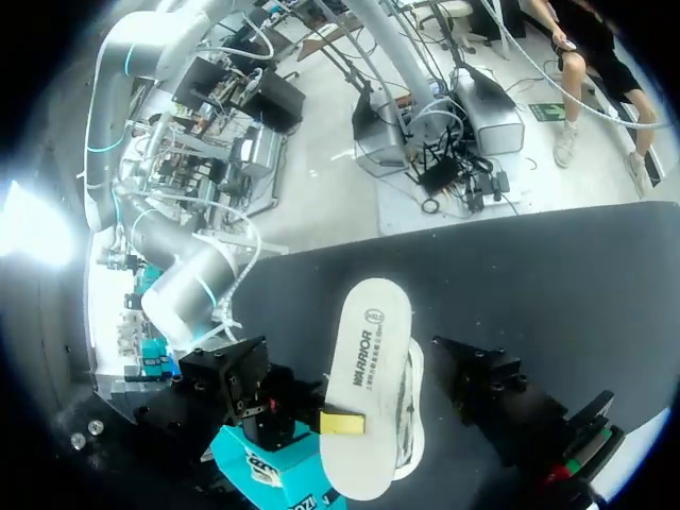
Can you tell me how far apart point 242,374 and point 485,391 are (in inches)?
3.48

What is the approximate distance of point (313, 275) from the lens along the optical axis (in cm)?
48.5

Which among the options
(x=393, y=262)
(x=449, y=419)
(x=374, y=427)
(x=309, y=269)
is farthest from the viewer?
(x=309, y=269)

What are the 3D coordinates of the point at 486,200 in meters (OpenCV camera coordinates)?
(0.669, -0.245, 0.862)

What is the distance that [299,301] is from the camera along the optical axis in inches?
19.66

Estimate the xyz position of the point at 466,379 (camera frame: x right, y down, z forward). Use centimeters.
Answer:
(5.1, 5.1, 7.0)

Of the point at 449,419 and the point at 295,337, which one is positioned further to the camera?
the point at 295,337

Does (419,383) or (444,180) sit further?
(444,180)

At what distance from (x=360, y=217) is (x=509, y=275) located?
1.086 m

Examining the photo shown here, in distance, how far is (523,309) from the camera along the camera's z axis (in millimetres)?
221

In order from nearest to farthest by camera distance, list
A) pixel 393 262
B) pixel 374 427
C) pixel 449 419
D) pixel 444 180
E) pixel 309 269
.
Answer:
pixel 374 427 → pixel 449 419 → pixel 393 262 → pixel 309 269 → pixel 444 180

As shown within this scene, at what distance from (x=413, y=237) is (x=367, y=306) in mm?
197

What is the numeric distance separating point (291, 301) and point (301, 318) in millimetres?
53

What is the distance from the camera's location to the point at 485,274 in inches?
10.62

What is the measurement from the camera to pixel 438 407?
25.4 cm

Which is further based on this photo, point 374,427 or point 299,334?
point 299,334

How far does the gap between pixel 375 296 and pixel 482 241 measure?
0.665ft

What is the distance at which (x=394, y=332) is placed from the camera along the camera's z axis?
18.0 centimetres

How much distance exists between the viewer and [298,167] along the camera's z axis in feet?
5.765

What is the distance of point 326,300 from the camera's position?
1.466 ft

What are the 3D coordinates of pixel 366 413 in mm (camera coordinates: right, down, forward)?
(23, 143, 163)

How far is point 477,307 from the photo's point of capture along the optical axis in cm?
26.5

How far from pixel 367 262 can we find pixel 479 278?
199mm
